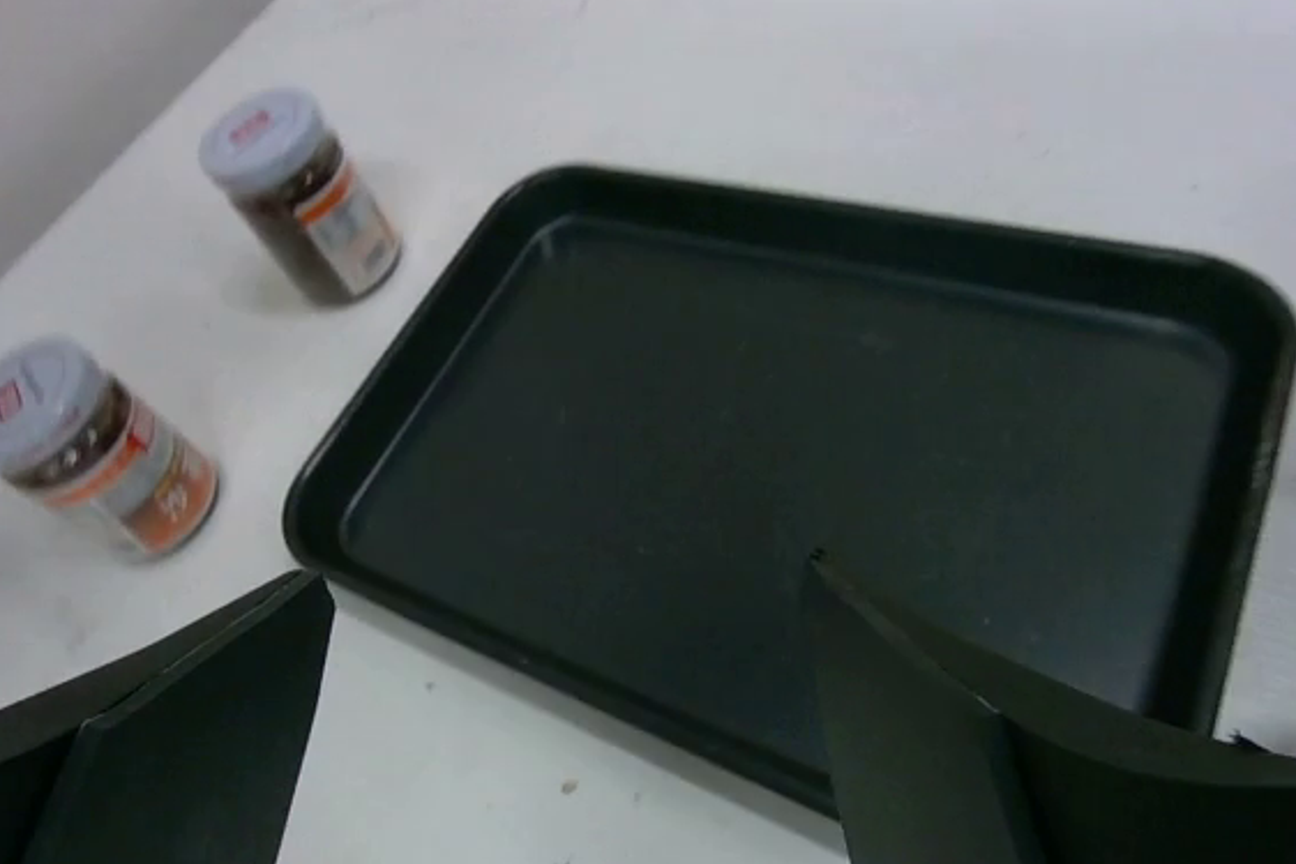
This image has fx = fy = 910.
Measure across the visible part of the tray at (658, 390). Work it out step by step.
Physical span ≈ 34.4 cm
Edge pixels: (327, 433), (1247, 566)
Span in the image = √((1247 - 327)² + (566 - 433)²) = 930 px
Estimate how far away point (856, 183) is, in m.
0.427
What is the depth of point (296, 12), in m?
0.693
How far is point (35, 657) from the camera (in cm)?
41.4
